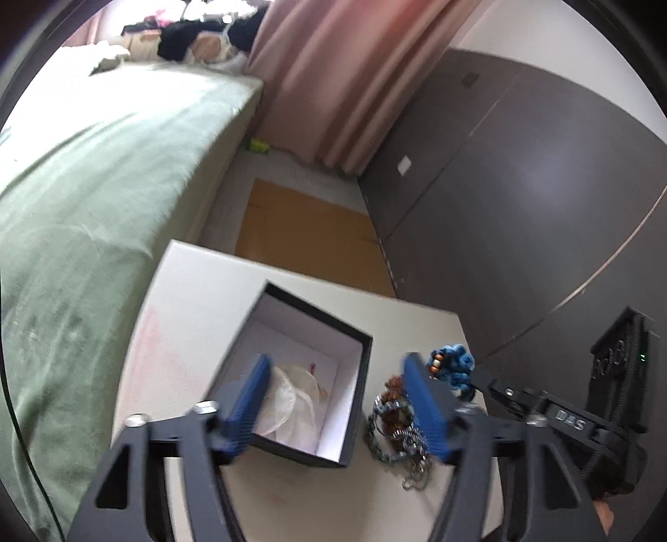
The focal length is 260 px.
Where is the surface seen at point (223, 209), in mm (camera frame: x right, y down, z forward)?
(-455, -323, 935)

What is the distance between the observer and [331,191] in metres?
1.402

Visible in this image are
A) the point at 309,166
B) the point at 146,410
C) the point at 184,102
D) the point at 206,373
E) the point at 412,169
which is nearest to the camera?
the point at 146,410

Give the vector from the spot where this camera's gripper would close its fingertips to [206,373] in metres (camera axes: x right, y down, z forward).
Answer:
(-0.107, 0.035, 0.055)

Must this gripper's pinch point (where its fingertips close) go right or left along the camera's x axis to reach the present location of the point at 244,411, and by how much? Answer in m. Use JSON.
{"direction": "left", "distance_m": 0.032}

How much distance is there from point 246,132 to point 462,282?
1.405 metres

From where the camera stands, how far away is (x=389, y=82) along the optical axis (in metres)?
1.070

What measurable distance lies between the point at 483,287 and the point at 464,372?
2.028ft

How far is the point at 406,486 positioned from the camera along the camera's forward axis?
19.5 cm

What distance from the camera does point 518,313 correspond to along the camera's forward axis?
0.579m

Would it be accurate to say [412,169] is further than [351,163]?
No

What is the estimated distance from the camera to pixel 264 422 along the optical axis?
0.183 meters

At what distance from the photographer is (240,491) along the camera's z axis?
0.457 feet

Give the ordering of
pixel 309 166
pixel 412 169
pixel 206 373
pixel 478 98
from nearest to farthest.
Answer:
pixel 206 373, pixel 478 98, pixel 412 169, pixel 309 166

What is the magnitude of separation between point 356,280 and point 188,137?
79.7 cm

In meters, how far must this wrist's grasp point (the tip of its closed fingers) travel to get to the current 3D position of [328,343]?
0.107

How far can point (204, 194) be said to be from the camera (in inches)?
20.49

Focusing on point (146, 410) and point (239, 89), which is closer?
point (146, 410)

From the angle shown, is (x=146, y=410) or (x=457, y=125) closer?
(x=146, y=410)

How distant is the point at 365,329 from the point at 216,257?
0.621 feet

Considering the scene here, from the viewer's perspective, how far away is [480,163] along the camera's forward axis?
2.488ft

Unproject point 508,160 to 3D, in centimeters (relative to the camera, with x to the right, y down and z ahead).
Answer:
(58.4, -43.6, 64.6)

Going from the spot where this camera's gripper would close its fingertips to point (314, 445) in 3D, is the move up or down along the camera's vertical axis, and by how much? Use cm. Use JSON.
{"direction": "down", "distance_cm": 9.8}

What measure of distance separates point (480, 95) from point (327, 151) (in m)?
0.946

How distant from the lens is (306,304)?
0.212 meters

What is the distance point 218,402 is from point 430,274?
0.945 meters

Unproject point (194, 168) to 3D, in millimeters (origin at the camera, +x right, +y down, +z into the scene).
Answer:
(-240, -205, 354)
